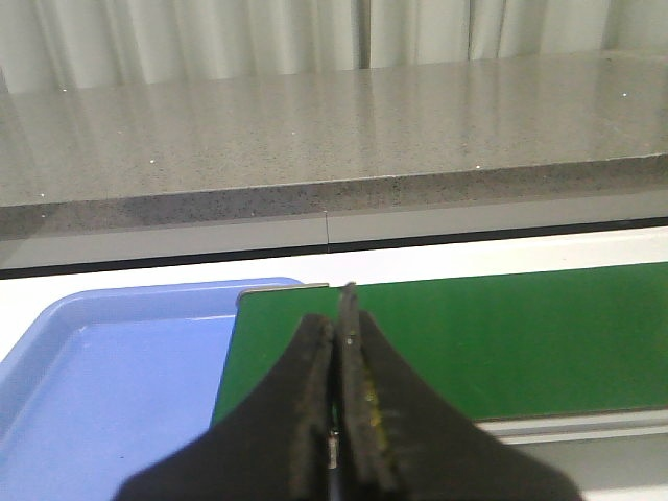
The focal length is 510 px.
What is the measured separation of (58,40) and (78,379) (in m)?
0.834

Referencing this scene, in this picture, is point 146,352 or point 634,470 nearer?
point 634,470

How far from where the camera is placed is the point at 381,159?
624 mm

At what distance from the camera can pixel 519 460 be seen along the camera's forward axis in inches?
2.44

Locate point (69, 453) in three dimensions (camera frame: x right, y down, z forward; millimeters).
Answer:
(-198, 169, 385)

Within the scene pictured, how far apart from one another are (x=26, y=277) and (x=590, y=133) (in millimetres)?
719

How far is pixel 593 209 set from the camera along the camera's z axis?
2.001 ft

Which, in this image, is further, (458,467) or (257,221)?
(257,221)

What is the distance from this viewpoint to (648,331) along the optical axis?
360 mm

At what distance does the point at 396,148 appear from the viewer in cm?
65.5

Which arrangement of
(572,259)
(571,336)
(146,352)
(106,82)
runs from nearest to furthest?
(571,336)
(146,352)
(572,259)
(106,82)

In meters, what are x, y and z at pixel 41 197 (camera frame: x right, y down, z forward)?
(-0.333, -0.033, 0.586)

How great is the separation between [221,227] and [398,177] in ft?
0.700

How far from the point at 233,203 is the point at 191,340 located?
16.7 centimetres

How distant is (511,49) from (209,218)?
824 millimetres

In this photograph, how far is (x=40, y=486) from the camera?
36.1 cm

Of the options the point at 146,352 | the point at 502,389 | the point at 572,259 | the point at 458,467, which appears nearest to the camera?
the point at 458,467

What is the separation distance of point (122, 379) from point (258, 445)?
17.20 inches

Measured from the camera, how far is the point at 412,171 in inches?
22.89

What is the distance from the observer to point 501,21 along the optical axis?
42.37 inches

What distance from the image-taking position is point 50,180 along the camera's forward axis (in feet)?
2.081

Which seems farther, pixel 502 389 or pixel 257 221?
pixel 257 221

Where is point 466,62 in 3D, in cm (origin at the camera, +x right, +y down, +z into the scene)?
(27.7, -34.8, 108.5)
